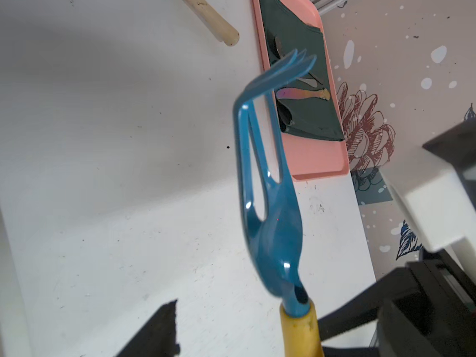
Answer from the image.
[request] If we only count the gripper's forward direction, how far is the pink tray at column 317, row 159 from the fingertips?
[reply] approx. 0.411m
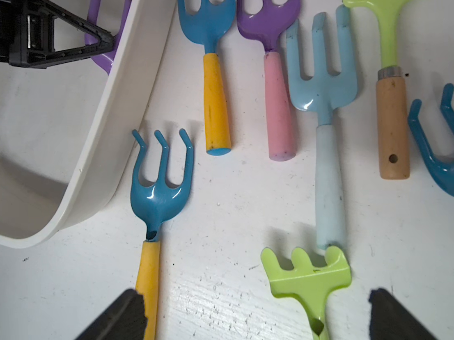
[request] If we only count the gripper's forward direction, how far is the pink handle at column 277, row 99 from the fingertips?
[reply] approx. 0.196m
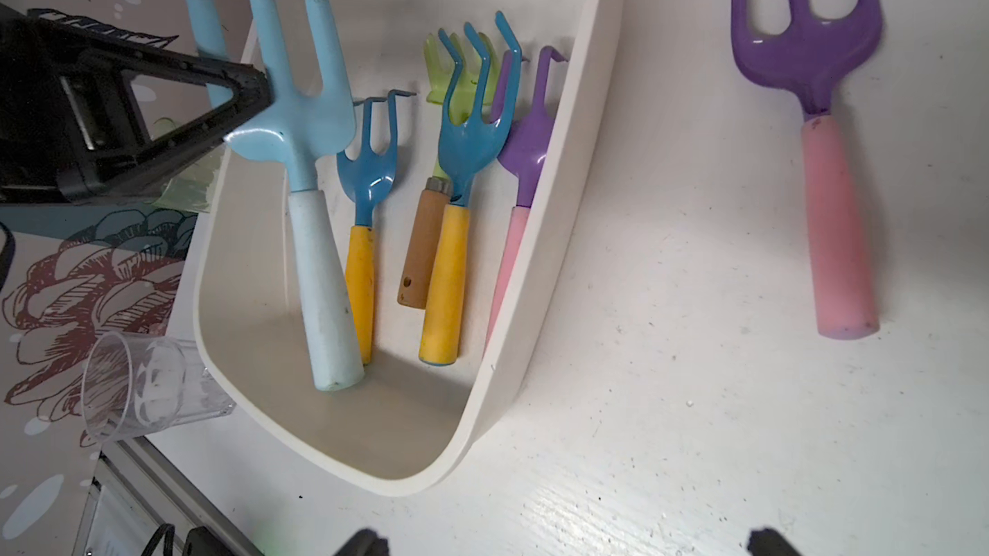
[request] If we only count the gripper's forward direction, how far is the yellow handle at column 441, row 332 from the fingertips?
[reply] approx. 0.199m
